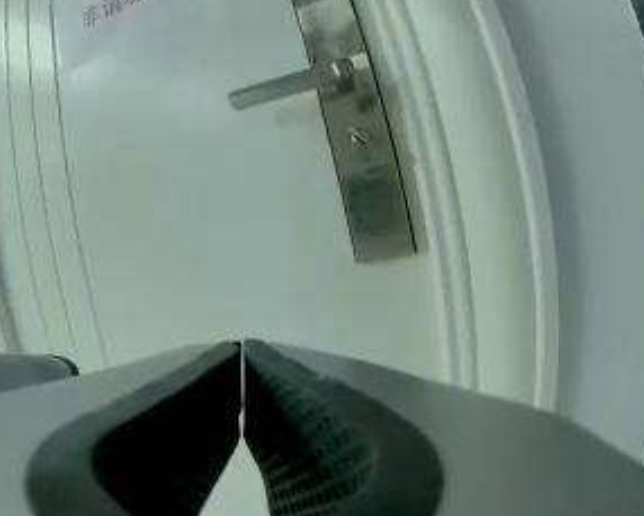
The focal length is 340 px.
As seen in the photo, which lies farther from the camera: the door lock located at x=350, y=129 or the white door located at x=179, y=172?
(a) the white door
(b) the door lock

(a)

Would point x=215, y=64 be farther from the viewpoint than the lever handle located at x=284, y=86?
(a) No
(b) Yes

(b)

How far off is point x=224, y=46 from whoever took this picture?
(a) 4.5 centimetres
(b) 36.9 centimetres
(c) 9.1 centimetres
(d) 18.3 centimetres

(b)

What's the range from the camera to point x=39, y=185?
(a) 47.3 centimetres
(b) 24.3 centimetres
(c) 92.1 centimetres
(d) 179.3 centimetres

(a)

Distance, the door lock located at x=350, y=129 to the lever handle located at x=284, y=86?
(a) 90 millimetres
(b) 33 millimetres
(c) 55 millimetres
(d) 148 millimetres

(a)

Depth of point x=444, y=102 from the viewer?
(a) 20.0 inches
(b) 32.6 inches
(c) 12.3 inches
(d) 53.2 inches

(c)

